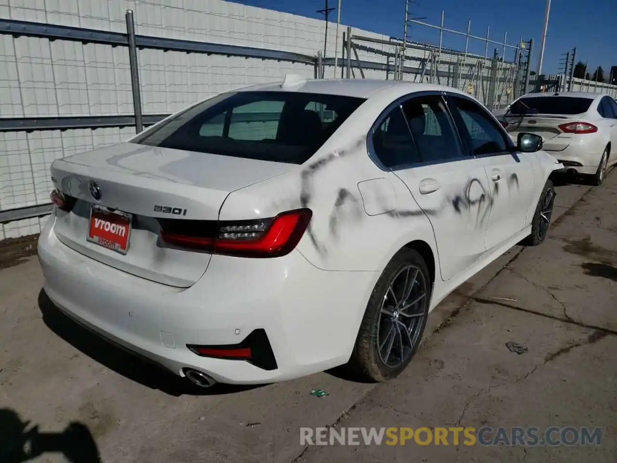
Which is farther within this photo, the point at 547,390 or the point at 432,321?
the point at 432,321

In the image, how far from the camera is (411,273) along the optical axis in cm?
275

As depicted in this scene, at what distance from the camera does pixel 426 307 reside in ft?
9.89

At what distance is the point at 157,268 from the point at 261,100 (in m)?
1.45

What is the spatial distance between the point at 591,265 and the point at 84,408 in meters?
4.51

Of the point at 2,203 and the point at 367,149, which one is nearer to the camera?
the point at 367,149

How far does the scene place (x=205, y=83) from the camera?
680 centimetres

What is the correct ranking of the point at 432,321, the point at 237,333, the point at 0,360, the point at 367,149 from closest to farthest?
the point at 237,333 → the point at 367,149 → the point at 0,360 → the point at 432,321

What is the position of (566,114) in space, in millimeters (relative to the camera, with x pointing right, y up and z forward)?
(4221, 1919, 8180)

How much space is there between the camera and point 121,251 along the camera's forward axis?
226 centimetres

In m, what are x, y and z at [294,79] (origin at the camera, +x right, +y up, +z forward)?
(-0.09, 1.00, 3.28)

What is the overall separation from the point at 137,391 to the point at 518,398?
2.07m

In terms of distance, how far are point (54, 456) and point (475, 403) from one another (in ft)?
6.79

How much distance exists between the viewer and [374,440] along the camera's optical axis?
240 centimetres

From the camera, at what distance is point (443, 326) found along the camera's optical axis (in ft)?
11.6

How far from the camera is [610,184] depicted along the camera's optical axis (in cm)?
920

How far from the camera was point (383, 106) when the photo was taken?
109 inches

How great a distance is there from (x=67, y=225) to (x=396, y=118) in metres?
1.89

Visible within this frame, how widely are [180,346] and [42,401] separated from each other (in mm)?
1107

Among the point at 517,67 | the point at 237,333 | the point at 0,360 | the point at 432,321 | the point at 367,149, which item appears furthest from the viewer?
the point at 517,67

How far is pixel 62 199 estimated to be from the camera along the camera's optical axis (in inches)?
102

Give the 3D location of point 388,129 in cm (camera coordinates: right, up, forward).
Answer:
(45, 57, 278)
